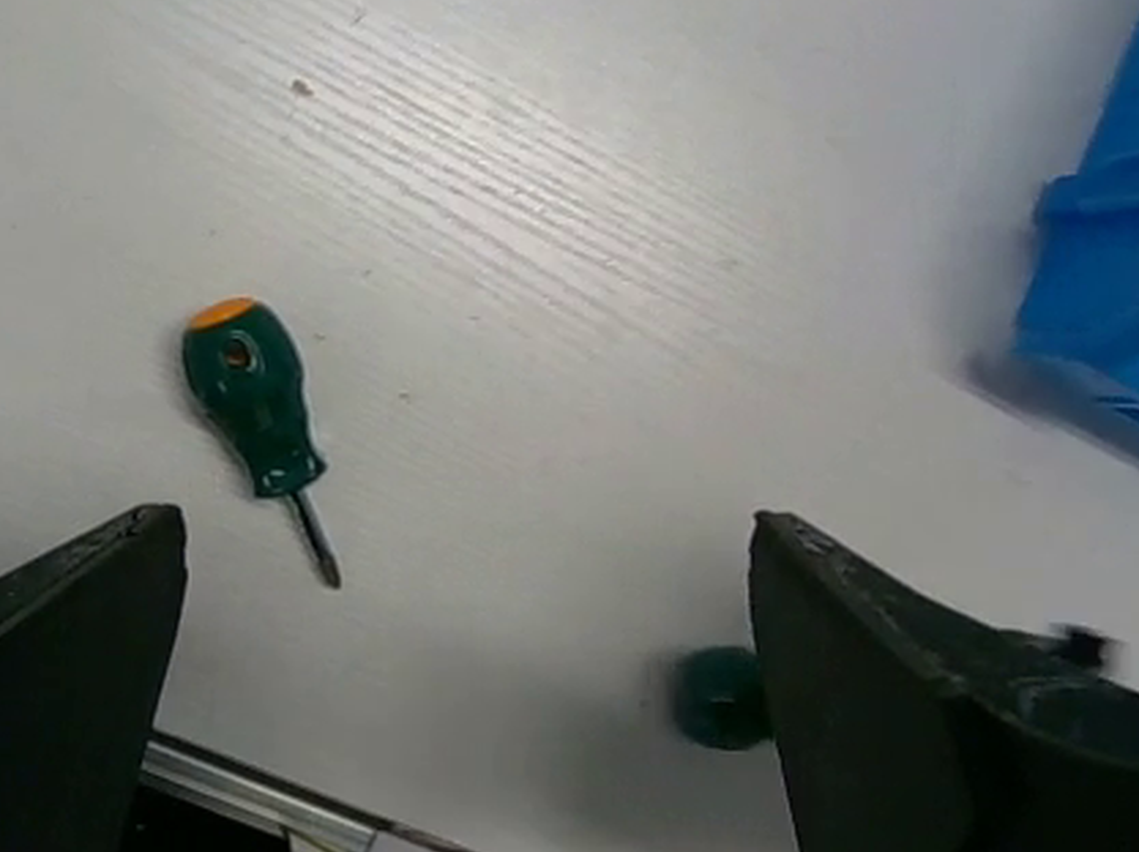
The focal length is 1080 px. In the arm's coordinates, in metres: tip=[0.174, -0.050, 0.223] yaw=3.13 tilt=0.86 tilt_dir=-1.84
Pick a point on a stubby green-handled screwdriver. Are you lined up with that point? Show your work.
Stubby green-handled screwdriver: at (241, 359)
Where the gripper would land if it went straight down: (311, 421)
Error right in the picture ~ -0.021 m
Error up in the picture ~ 0.020 m
Picture right, in the arm's axes = (cos(yaw), sin(yaw)) = (cos(3.13), sin(3.13)) = (-1.000, 0.012)
Picture up, in the arm's axes = (-sin(yaw), cos(yaw)) = (-0.012, -1.000)
Move = error right * picture right + error up * picture up = -0.021 * (-1.000, 0.012) + 0.020 * (-0.012, -1.000) = (0.021, -0.020) m
Goal = tip + move = (0.174, -0.050) + (0.021, -0.020) = (0.195, -0.070) m
Length of the move = sqrt(0.021**2 + (-0.020)**2) = 0.029 m
Lined up (within 0.02 m)? 0.029 >= 0.02, so no
